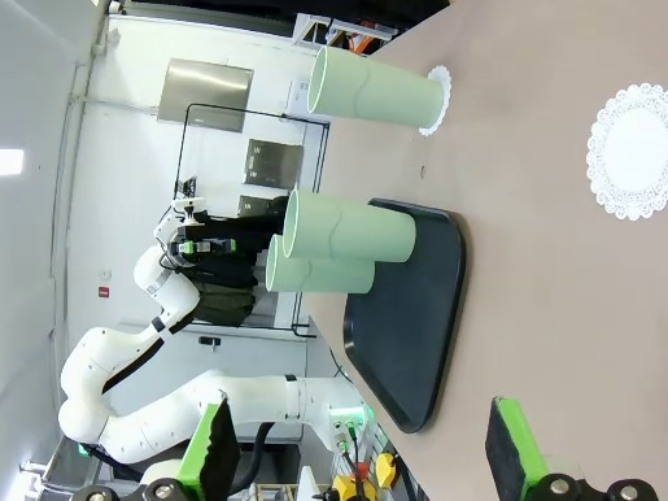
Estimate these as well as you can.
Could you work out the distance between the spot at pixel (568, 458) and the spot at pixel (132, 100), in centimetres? 444cm
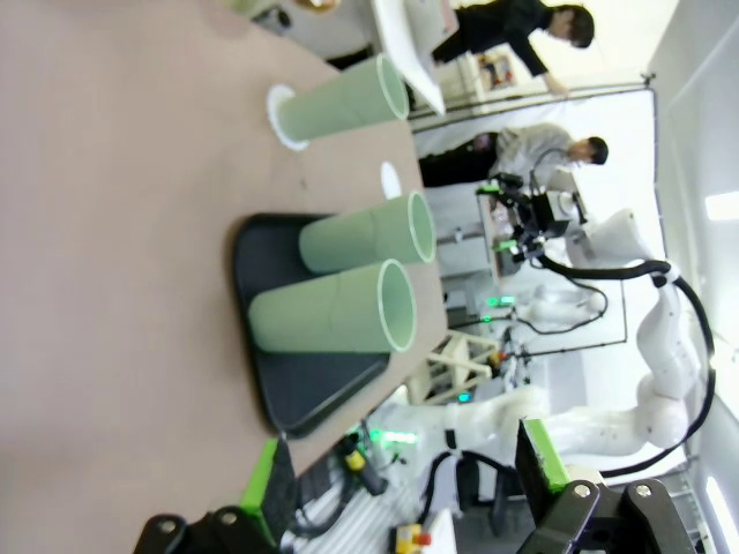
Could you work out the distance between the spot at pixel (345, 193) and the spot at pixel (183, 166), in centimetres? 34cm
